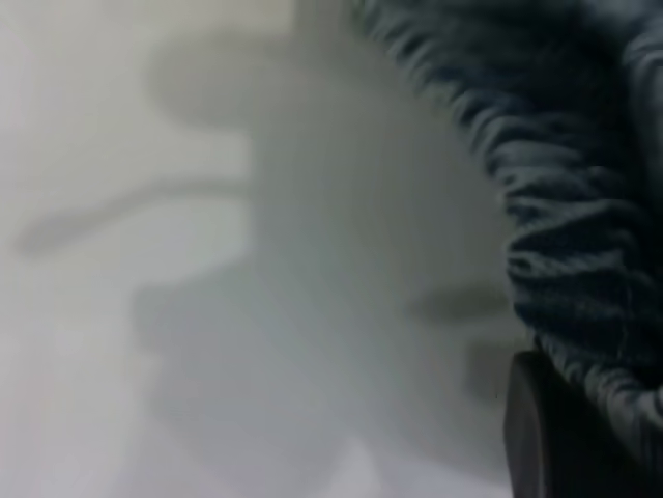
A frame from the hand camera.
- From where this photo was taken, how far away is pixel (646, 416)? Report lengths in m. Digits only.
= 0.102
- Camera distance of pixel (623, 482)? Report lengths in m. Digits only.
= 0.086
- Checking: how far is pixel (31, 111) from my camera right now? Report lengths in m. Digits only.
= 0.181
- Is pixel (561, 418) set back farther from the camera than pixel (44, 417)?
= no
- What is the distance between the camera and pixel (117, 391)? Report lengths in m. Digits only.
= 0.193
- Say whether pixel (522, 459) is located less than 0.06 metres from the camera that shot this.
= no
